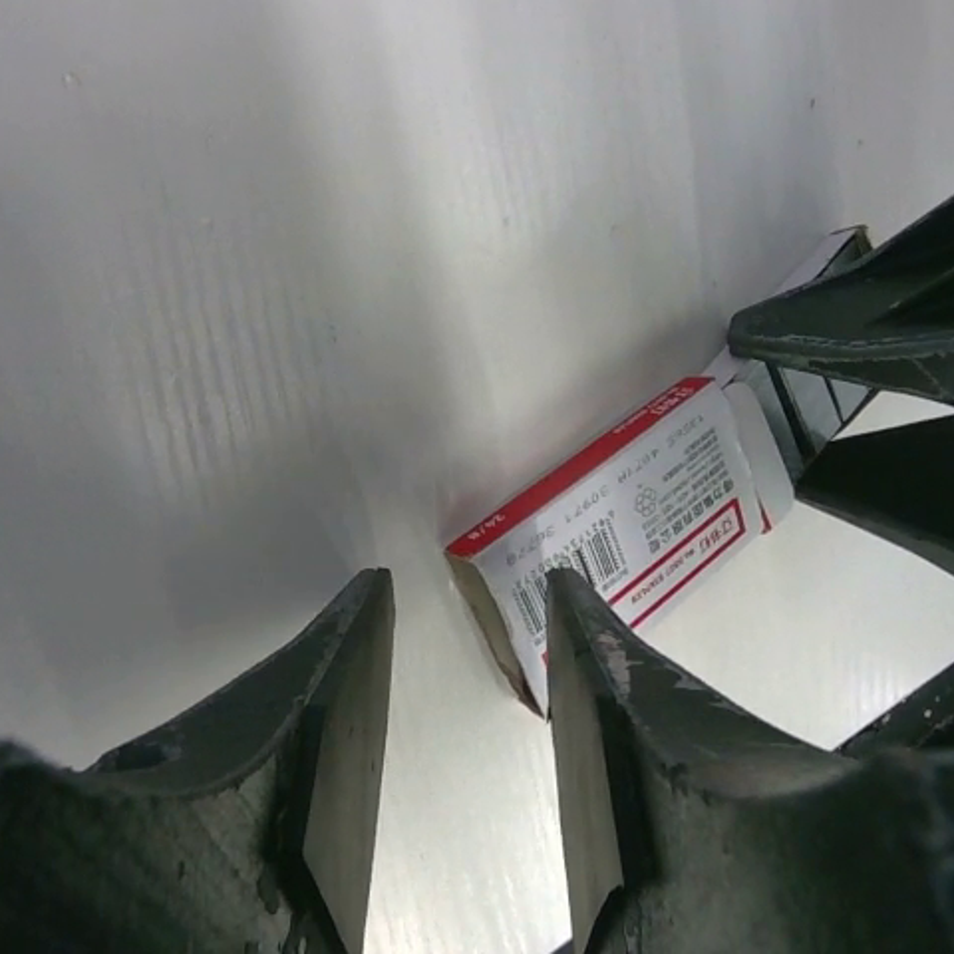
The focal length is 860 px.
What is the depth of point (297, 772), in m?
0.072
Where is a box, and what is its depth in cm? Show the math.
Pixel: (648, 507)
Opposite edges: (593, 442), (702, 576)
Span in the image = √((702 − 593)² + (576 − 442)²) = 173 px
Physical span ≈ 3.8 cm
Depth = focal length × physical span ÷ span in the image = 860 × 3.8 ÷ 173 = 18.9 cm
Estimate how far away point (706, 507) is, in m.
0.182
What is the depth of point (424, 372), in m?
0.155
